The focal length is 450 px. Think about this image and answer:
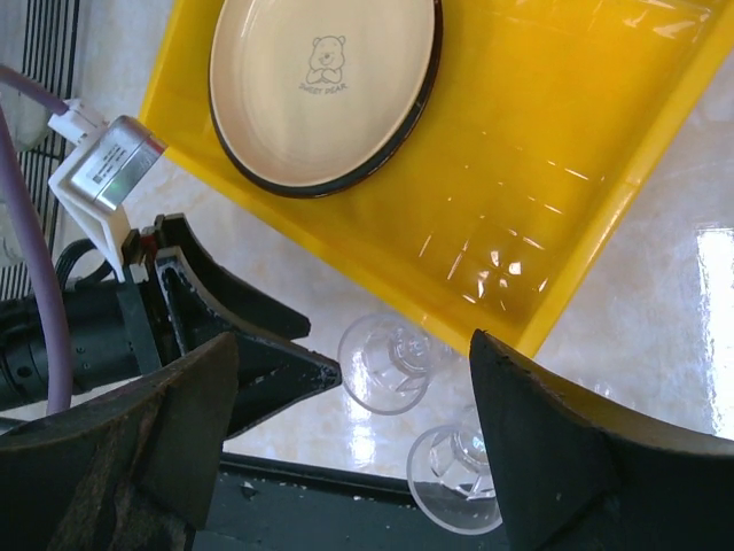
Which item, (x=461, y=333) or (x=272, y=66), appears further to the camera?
(x=272, y=66)

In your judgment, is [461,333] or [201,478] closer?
[201,478]

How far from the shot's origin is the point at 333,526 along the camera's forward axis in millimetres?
383

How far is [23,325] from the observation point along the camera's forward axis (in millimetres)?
214

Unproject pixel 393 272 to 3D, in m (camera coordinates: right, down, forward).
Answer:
(0.019, -0.005, 0.316)

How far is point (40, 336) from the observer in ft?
0.704

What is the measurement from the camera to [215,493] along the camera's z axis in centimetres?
44.7

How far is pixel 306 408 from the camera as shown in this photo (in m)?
0.394

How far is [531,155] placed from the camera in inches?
11.76

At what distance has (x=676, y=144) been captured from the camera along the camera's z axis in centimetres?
26.3

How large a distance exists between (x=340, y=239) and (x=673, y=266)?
215 millimetres

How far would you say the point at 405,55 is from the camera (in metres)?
0.308

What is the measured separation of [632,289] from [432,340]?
0.136 m

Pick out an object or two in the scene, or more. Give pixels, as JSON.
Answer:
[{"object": "glasses", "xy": [390, 363]}]

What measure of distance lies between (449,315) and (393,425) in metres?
0.123

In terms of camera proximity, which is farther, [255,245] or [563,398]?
[255,245]

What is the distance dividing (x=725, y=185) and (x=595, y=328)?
0.108 meters

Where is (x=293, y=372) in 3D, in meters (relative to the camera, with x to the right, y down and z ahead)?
(-0.040, 0.050, 0.244)
